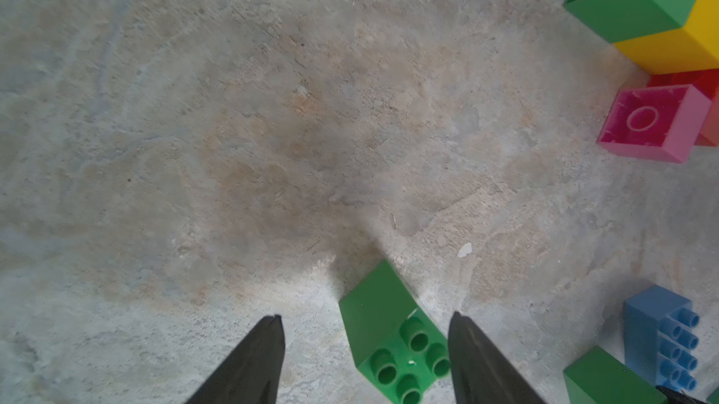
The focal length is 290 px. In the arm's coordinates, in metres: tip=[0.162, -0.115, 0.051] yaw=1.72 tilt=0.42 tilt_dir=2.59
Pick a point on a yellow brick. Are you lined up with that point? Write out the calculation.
Yellow brick: at (696, 47)
Spot straight below the gripper: (342, 267)
Gap right in the image ≈ 0.164 m
Gap up in the image ≈ 0.095 m
Image right, in the arm's axes = (cos(yaw), sin(yaw)) = (cos(1.72), sin(1.72)) = (-0.149, 0.989)
Image up, in the arm's axes = (-sin(yaw), cos(yaw)) = (-0.989, -0.149)
Move = gap right × image right + gap up × image up = 0.164 × (-0.149, 0.989) + 0.095 × (-0.989, -0.149) = (-0.118, 0.148) m
Goal = tip + move = (0.162, -0.115) + (-0.118, 0.148) = (0.044, 0.033) m
Distance to move = √((-0.118)² + 0.148²) = 0.189 m
Lined up (within 0.02 m)? 0.189 ≥ 0.02, so no
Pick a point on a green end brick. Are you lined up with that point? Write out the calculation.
Green end brick: at (396, 340)
Spot straight below the gripper: (342, 267)
Gap right in the image ≈ 0.013 m
Gap up in the image ≈ -0.012 m
Image right, in the arm's axes = (cos(yaw), sin(yaw)) = (cos(1.72), sin(1.72)) = (-0.149, 0.989)
Image up, in the arm's axes = (-sin(yaw), cos(yaw)) = (-0.989, -0.149)
Move = gap right × image right + gap up × image up = 0.013 × (-0.149, 0.989) + (-0.012) × (-0.989, -0.149) = (0.010, 0.015) m
Goal = tip + move = (0.162, -0.115) + (0.010, 0.015) = (0.172, -0.100) m
Distance to move = √(0.010² + 0.015²) = 0.018 m
Lined up (within 0.02 m)? 0.018 < 0.02, so yes
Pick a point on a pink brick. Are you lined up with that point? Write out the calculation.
Pink brick: at (656, 118)
Spot straight below the gripper: (342, 267)
Gap right in the image ≈ 0.155 m
Gap up in the image ≈ 0.064 m
Image right, in the arm's axes = (cos(yaw), sin(yaw)) = (cos(1.72), sin(1.72)) = (-0.149, 0.989)
Image up, in the arm's axes = (-sin(yaw), cos(yaw)) = (-0.989, -0.149)
Move = gap right × image right + gap up × image up = 0.155 × (-0.149, 0.989) + 0.064 × (-0.989, -0.149) = (-0.086, 0.144) m
Goal = tip + move = (0.162, -0.115) + (-0.086, 0.144) = (0.076, 0.029) m
Distance to move = √((-0.086)² + 0.144²) = 0.168 m
Lined up (within 0.02 m)? 0.168 ≥ 0.02, so no
